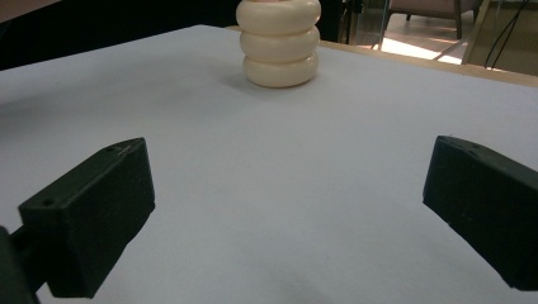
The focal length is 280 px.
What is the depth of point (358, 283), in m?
0.146
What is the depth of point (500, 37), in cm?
116.9
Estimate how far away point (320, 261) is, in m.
0.157
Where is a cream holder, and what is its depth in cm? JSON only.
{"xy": [279, 41], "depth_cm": 31.8}
